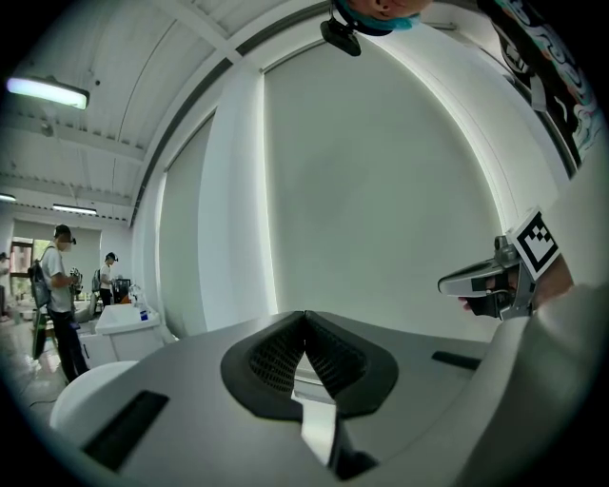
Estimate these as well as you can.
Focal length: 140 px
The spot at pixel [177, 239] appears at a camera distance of 1.108 meters.
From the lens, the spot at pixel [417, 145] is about 0.377 meters away.
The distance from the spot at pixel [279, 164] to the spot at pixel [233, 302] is 0.628 meters.
